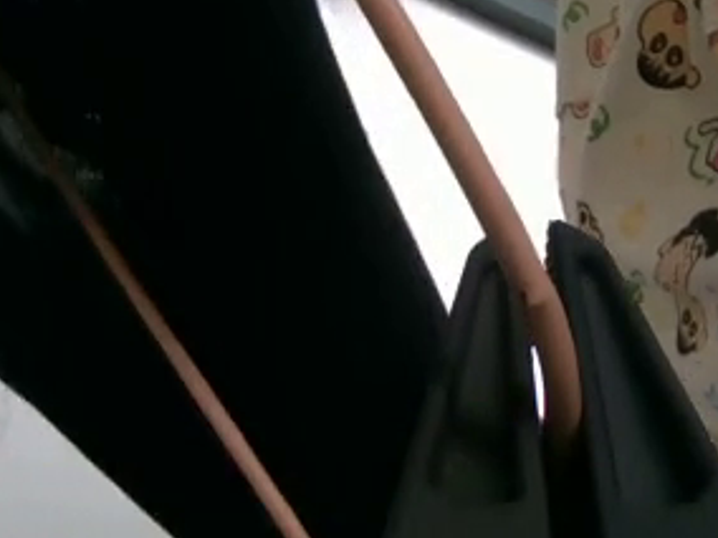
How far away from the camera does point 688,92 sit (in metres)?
0.434

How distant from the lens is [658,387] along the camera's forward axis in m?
0.097

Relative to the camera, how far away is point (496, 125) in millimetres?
1480

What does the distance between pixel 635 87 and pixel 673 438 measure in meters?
0.396

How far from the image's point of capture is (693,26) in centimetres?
40.9

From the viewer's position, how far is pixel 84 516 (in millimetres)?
1143

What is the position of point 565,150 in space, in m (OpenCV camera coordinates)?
(0.147, -0.084, 0.568)

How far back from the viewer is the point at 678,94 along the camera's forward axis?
43.9 cm

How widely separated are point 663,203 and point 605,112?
0.064 meters

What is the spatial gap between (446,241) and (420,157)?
0.591 feet

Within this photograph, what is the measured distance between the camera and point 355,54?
1.587 m

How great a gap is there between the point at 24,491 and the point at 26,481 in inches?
0.54

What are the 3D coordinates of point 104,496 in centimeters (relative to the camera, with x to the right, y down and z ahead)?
(-33.8, 30.9, 115.9)

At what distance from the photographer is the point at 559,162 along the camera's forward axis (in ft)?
1.880

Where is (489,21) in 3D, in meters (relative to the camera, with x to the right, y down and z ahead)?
(0.266, -0.498, 1.630)

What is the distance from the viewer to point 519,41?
5.227 ft
